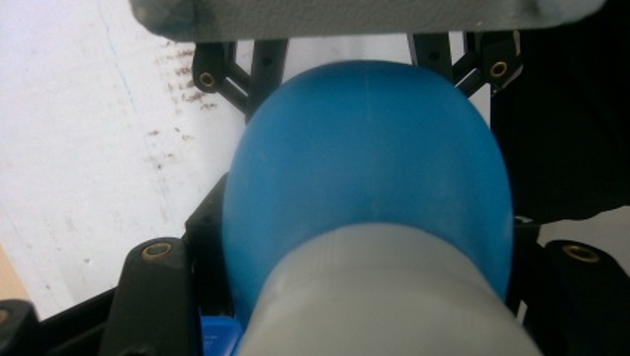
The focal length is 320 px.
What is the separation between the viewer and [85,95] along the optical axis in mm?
283

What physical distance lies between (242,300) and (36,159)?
0.349 m

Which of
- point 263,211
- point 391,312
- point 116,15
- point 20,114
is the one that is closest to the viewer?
point 391,312

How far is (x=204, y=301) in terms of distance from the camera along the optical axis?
82mm

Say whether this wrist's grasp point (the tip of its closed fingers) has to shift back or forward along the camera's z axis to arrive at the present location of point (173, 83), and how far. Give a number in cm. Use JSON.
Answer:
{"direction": "forward", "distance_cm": 16.0}

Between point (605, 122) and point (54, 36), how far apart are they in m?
0.540

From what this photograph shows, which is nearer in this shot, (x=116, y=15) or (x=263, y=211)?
(x=263, y=211)

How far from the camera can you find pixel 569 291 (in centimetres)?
6.0

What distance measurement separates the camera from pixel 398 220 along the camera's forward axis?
63mm

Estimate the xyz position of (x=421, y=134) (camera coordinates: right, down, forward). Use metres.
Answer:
(0.022, -0.009, 0.067)

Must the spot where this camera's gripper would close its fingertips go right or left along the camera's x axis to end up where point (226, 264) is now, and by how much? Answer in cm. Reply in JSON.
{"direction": "left", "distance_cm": 3.1}

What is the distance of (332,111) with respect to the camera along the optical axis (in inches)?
2.76

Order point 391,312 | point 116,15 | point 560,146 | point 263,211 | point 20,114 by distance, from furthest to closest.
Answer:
point 560,146, point 20,114, point 116,15, point 263,211, point 391,312

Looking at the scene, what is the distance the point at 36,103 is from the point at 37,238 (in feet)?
0.487

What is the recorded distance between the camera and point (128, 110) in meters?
0.285

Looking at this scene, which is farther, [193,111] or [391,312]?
[193,111]

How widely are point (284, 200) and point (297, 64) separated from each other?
21.5cm

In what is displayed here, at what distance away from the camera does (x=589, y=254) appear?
0.231 feet

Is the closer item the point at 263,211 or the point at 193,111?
the point at 263,211

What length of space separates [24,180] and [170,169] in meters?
0.155

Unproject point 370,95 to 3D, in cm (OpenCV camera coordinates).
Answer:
(1.2, -1.8, 7.0)

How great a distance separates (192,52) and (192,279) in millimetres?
245

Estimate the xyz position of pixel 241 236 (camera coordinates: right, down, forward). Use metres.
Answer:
(-0.017, 0.013, 0.073)

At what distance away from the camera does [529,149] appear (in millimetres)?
386

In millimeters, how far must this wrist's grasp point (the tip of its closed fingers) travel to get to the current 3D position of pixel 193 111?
213

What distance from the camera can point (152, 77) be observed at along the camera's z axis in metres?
0.273

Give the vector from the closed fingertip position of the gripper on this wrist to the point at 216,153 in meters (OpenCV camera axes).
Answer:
(-0.099, -0.030, 0.178)
